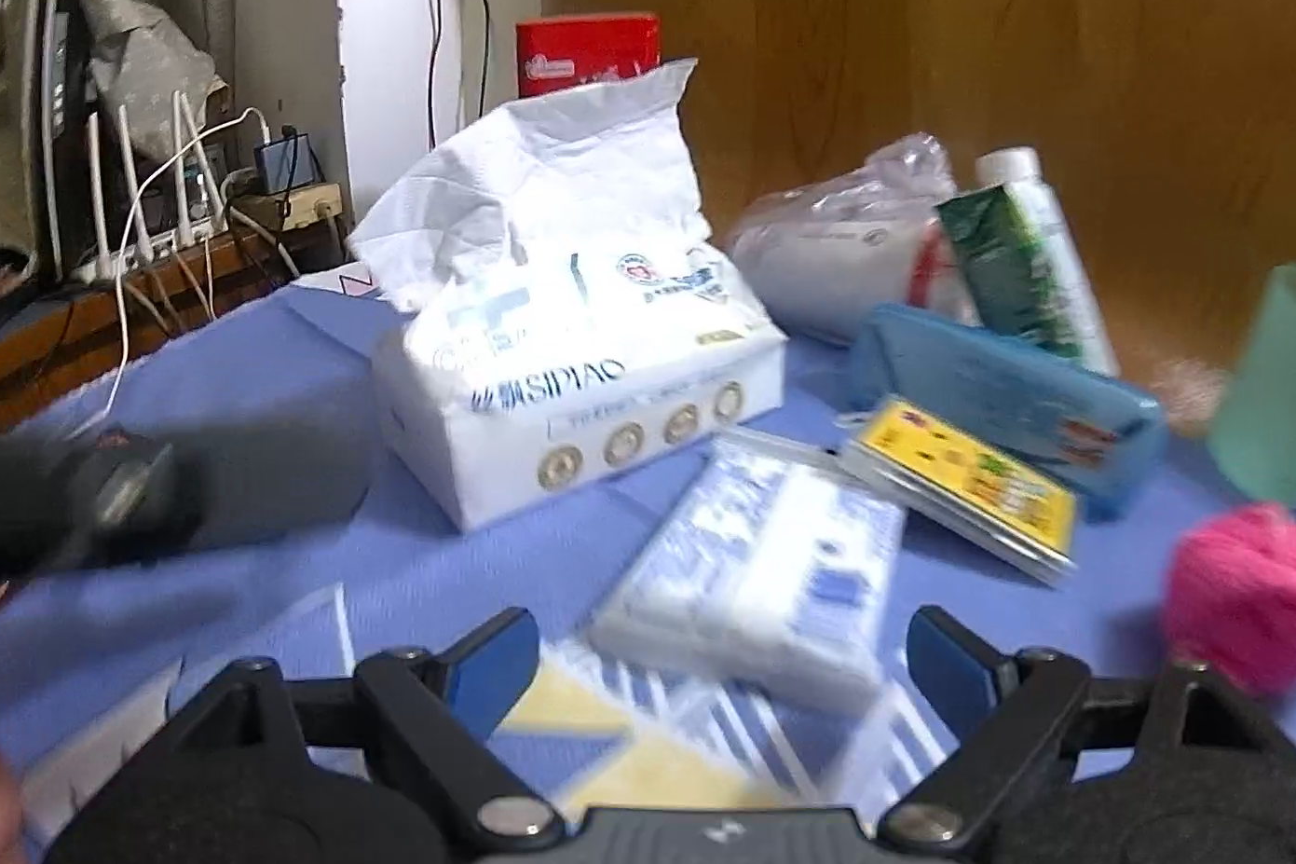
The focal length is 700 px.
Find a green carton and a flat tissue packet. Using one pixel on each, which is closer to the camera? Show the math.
Green carton: at (1027, 274), depth ≈ 27.9 cm
Flat tissue packet: at (766, 582), depth ≈ 19.0 cm
Comparison: 19.0 < 27.9
Closer to the camera: flat tissue packet
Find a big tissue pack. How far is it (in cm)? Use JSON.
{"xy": [589, 377], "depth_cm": 22.9}
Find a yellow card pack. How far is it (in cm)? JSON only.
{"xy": [971, 488], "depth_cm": 22.5}
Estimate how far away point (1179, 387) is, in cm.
34.9
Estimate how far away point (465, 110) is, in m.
0.659
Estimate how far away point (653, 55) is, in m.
0.379
